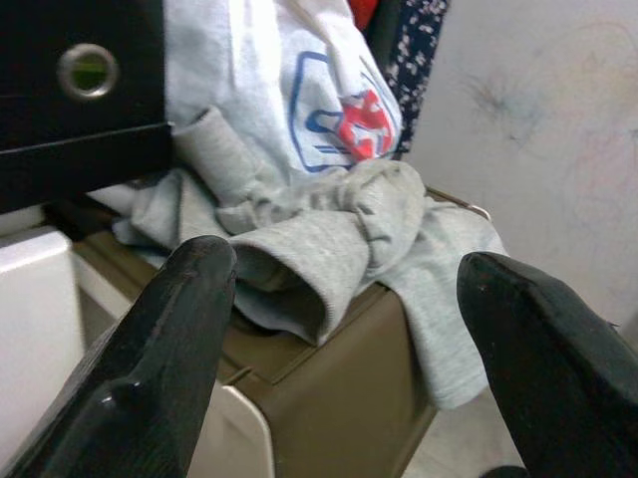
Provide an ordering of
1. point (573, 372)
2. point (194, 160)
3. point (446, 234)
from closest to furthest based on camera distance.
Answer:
point (573, 372) → point (194, 160) → point (446, 234)

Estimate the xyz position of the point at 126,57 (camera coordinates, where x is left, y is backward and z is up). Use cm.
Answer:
(9.5, -19.6, 9.0)

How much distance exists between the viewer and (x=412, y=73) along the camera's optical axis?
3.791 feet

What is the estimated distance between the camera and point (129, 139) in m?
0.216

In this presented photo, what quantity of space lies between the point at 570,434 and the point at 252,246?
0.493ft

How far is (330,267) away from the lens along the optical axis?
19.9 cm

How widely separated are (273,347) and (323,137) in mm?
204

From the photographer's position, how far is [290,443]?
0.674ft

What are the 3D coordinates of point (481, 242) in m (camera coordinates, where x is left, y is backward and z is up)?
(-0.142, -0.362, -0.001)

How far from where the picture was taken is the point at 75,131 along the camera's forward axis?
0.628ft

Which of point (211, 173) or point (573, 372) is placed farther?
point (211, 173)

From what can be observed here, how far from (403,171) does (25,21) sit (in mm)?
269

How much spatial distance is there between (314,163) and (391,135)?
10.6 cm

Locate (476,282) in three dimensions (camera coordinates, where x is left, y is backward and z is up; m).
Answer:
(-0.036, -0.094, -0.010)

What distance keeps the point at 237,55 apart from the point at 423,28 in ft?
3.129

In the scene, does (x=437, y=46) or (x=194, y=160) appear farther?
(x=437, y=46)

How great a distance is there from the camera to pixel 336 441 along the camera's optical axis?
0.244m

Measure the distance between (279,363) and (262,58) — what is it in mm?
223

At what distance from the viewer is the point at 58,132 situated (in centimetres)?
18.6

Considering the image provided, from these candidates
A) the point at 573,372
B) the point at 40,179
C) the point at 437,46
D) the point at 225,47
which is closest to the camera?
the point at 573,372

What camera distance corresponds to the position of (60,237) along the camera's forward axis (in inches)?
8.90

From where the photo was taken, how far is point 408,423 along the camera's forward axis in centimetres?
33.2
